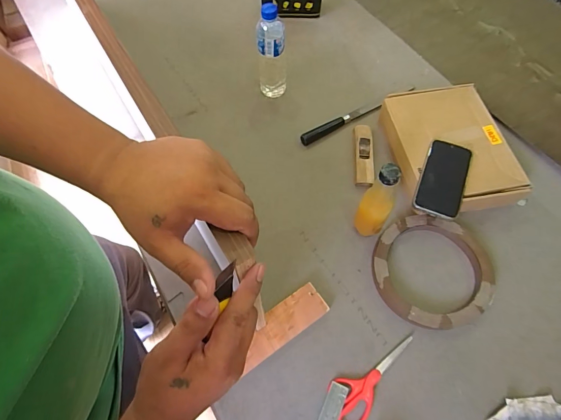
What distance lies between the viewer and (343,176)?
0.688 metres

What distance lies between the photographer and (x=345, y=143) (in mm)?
721

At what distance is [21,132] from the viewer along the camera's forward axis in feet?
0.808

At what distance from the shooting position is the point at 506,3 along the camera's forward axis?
3.048 feet

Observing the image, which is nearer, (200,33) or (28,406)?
(28,406)

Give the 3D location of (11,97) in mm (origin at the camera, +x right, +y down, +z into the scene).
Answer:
(-199, -83, 250)

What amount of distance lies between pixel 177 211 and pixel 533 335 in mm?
631

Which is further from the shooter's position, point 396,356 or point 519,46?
point 519,46

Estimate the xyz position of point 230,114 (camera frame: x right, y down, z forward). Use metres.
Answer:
(-0.113, -0.218, 0.772)

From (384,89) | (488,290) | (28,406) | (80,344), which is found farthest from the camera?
(384,89)

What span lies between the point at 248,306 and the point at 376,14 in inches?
37.33

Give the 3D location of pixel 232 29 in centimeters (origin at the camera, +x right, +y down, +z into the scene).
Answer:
(-13.1, -49.3, 92.0)

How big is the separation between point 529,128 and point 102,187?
86.6cm

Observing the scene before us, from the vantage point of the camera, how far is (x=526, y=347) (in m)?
0.557

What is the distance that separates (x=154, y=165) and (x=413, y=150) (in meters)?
0.537

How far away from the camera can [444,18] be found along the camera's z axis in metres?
0.910

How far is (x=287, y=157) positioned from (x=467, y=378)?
510 millimetres

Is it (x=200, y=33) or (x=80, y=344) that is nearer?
(x=80, y=344)

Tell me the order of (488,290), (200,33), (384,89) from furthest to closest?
1. (200,33)
2. (384,89)
3. (488,290)

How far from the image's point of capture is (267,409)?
522 millimetres

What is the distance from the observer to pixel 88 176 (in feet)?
0.836

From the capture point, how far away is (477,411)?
0.517m

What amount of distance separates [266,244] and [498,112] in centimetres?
61.3
